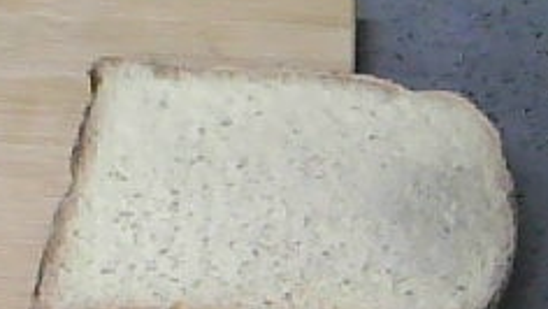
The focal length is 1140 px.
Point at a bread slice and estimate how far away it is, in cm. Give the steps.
Location: (289, 224)
Endpoints: (60, 206), (514, 239)
Size in pixels = √((514 − 60)² + (239 − 206)²) = 455 px
True size ≈ 13.5 cm
Distance from the camera = focal length × true size / size in pixels = 1140 × 13.5 / 455 = 33.8 cm
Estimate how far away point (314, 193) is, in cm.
34.7
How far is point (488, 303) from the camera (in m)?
0.32
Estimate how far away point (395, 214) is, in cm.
34.2
